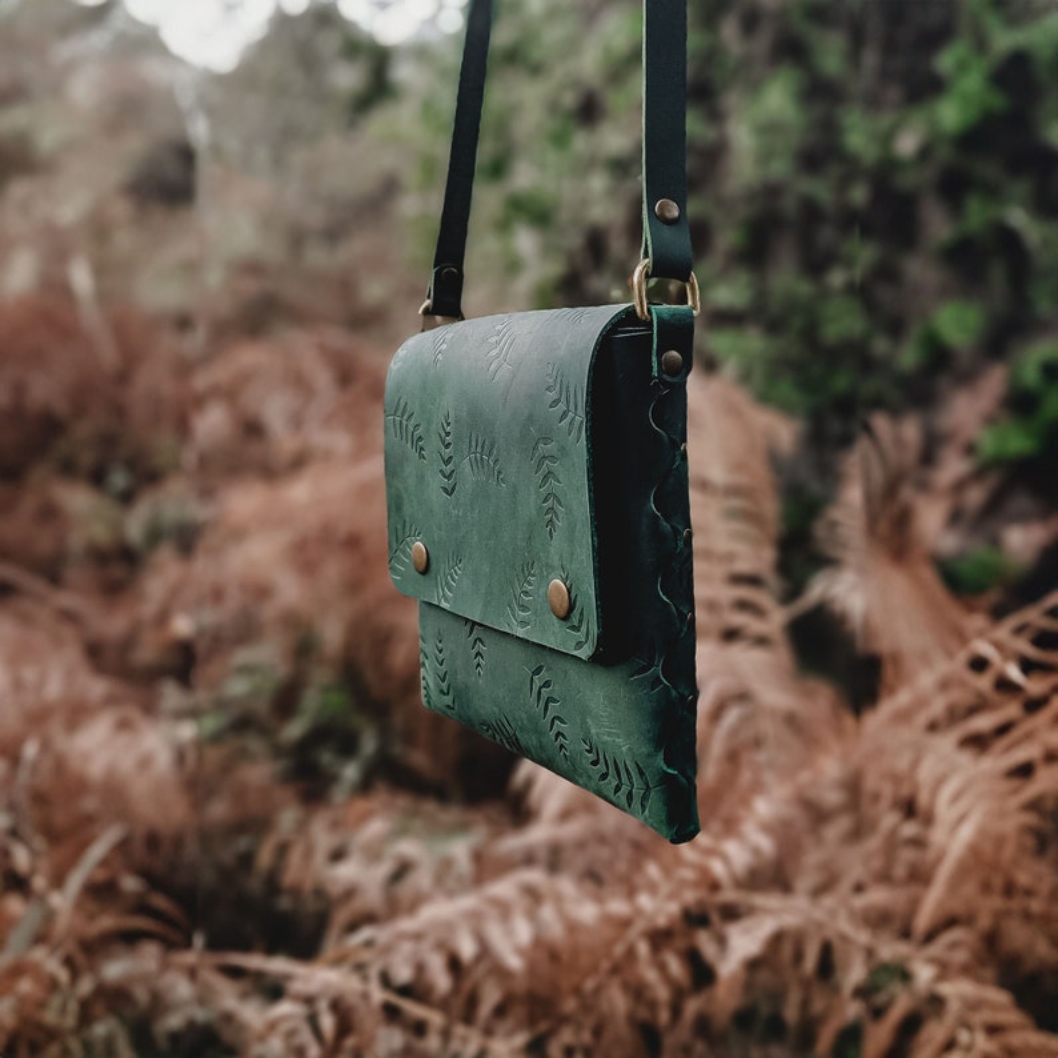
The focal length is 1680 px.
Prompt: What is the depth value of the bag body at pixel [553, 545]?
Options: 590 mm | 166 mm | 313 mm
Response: 590 mm

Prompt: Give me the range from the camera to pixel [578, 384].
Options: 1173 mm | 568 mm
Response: 568 mm

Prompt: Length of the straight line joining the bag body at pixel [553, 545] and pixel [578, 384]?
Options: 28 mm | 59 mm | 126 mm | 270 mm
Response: 59 mm

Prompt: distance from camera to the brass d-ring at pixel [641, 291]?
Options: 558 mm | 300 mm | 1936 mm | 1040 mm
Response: 558 mm

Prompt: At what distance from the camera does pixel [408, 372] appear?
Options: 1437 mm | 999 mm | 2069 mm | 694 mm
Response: 694 mm

